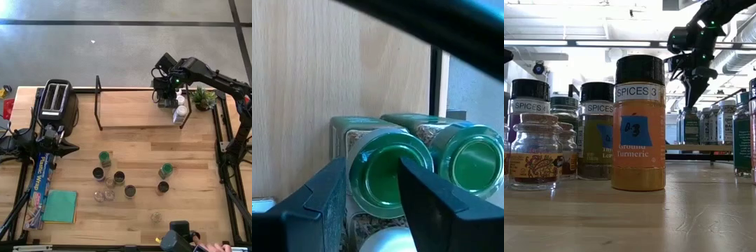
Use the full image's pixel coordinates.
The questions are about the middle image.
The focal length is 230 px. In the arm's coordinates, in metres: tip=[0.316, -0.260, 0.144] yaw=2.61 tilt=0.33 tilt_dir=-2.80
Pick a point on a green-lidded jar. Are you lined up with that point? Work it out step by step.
Green-lidded jar: pixel (389, 174)
Spot straight below the gripper: (373, 165)
Error right in the picture ≈ 0.007 m
Error up in the picture ≈ -0.004 m
Picture right, in the arm's axes = (cos(yaw), sin(yaw)) = (cos(2.61), sin(2.61)) = (-0.862, 0.507)
Picture up, in the arm's axes = (-sin(yaw), cos(yaw)) = (-0.507, -0.862)
Move = error right × picture right + error up × picture up = 0.007 × (-0.862, 0.507) + (-0.004) × (-0.507, -0.862) = (-0.004, 0.007) m
New position = tip + move = (0.316, -0.260) + (-0.004, 0.007) = (0.312, -0.253) m
Length of the move = √((-0.004)² + 0.007²) = 0.008 m
Lined up (within 0.02 m)? 0.008 < 0.02, so yes
